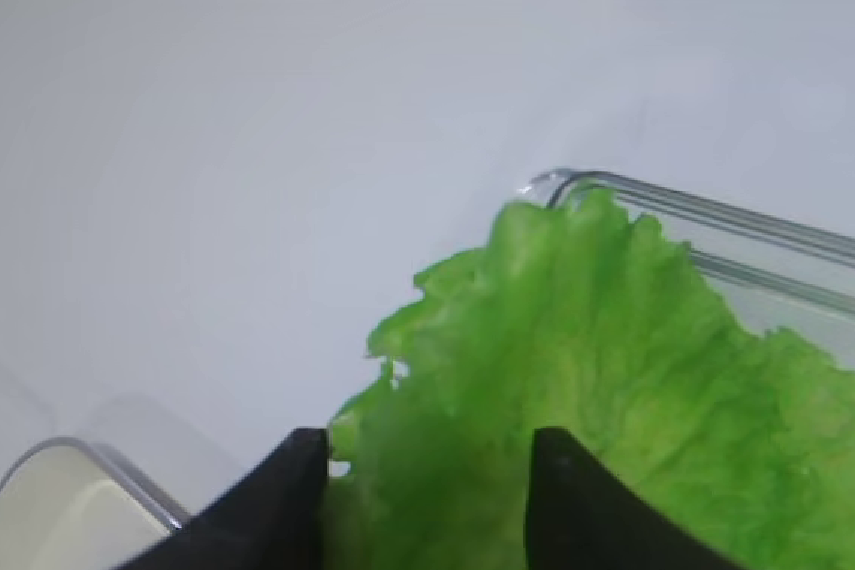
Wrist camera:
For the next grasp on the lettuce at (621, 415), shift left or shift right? right
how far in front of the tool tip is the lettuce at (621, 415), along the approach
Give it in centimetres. 3.0
